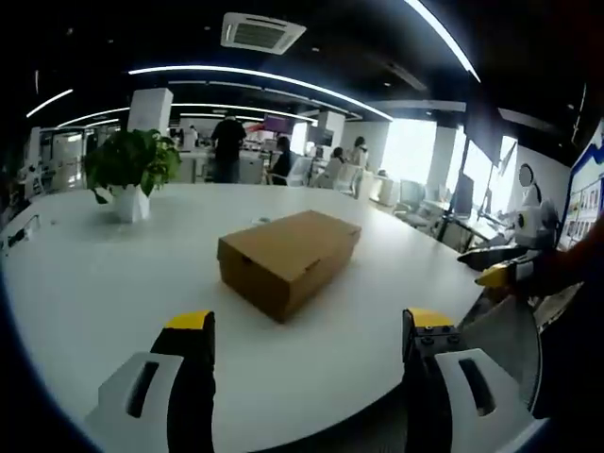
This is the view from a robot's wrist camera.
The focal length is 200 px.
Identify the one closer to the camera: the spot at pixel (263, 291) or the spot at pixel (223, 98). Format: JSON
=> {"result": "spot at pixel (263, 291)"}
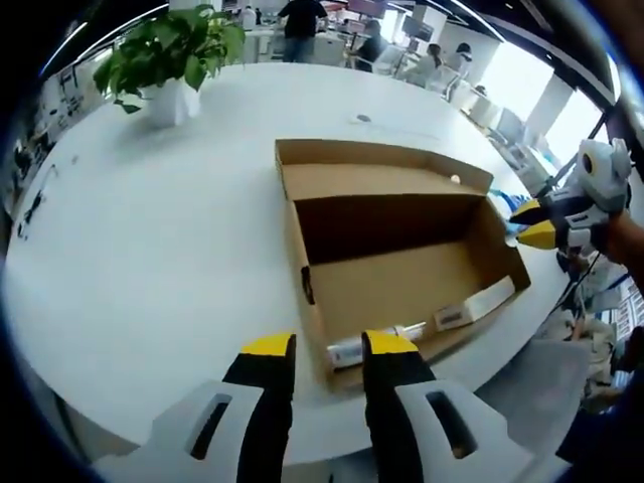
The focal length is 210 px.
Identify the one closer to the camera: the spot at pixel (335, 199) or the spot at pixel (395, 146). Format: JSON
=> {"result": "spot at pixel (335, 199)"}
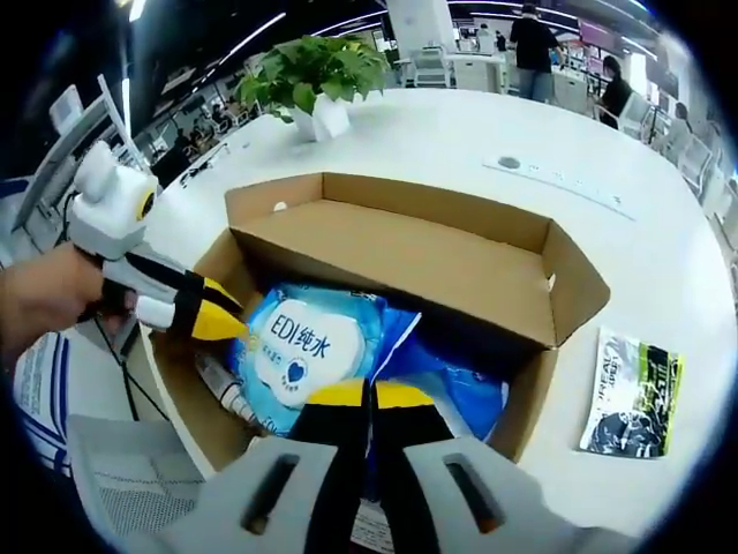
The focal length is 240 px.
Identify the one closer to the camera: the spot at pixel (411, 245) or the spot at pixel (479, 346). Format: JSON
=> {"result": "spot at pixel (479, 346)"}
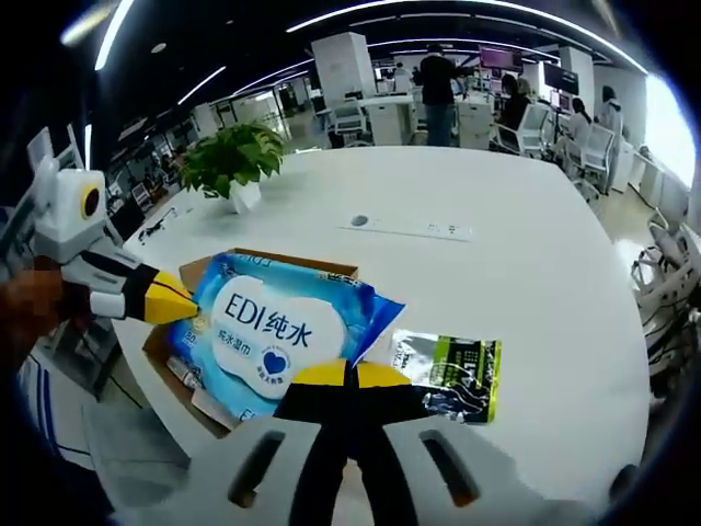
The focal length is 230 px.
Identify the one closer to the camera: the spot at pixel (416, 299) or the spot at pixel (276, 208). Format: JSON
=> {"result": "spot at pixel (416, 299)"}
